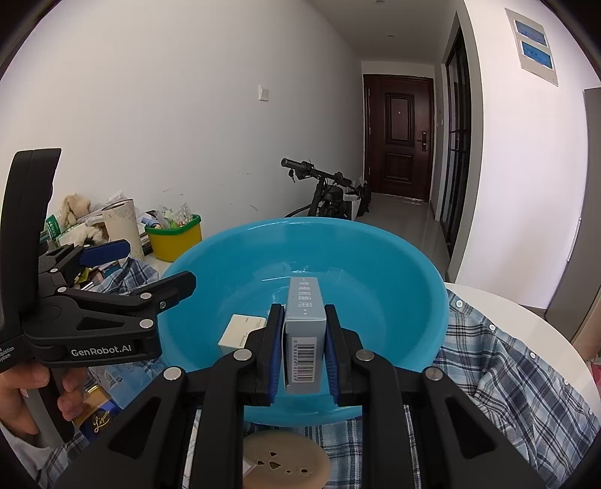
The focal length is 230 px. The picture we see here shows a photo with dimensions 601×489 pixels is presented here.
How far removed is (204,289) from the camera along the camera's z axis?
0.316 m

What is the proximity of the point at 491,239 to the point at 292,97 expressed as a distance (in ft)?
5.385

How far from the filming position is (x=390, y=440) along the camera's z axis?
0.038 meters

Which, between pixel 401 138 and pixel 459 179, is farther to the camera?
pixel 401 138

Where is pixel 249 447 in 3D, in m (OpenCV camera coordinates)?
(-0.042, 0.163, 0.139)

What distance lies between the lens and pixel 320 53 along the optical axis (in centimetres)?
157.0

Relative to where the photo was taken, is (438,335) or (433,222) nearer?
(438,335)

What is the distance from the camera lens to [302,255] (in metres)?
0.408

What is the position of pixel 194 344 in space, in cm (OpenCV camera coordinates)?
(-12.0, 10.6, 23.1)

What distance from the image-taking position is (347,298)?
349mm

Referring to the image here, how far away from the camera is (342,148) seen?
2.586m

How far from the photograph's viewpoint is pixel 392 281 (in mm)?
301

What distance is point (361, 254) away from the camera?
36.1 cm

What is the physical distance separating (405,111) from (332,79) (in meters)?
1.815

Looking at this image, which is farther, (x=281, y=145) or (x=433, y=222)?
(x=433, y=222)

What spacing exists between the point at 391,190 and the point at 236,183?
3.336 metres

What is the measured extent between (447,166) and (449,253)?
4.224ft

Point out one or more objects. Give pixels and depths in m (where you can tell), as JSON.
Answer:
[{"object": "checked shirt", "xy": [507, 361]}, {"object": "grey-blue box", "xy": [305, 327], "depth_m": 0.095}, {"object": "blue basin", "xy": [413, 271], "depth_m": 0.267}]
